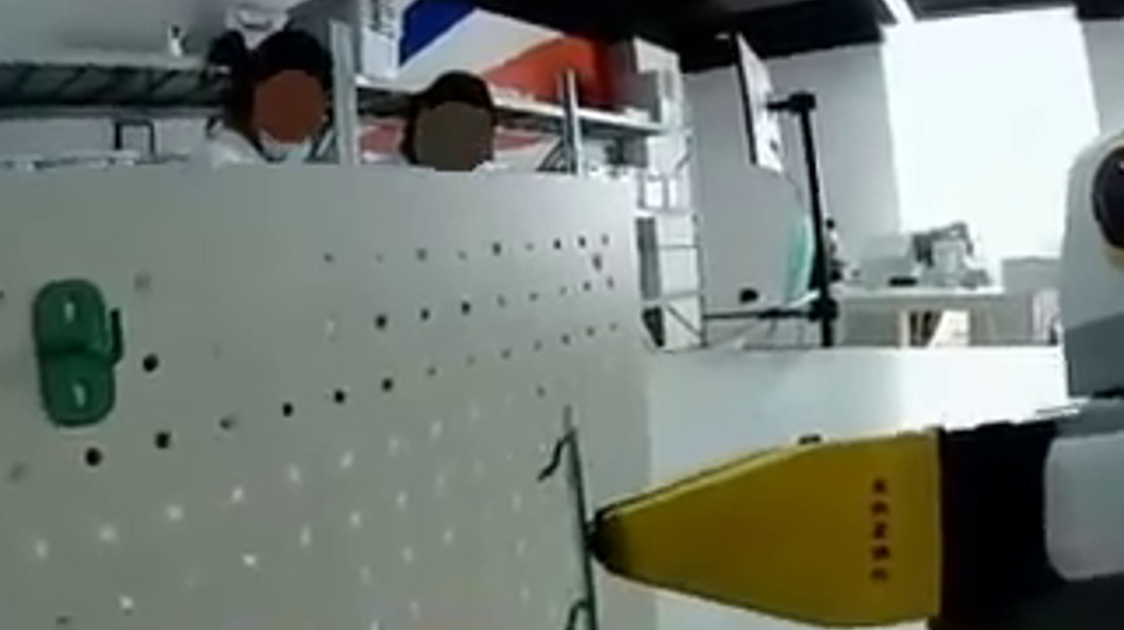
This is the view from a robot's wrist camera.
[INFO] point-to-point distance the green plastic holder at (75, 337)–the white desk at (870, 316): 395.6 cm.
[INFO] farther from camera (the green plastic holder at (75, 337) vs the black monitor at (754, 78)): The black monitor.
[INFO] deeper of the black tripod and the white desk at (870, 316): The white desk.
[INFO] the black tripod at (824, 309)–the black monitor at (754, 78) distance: 72.6 cm.
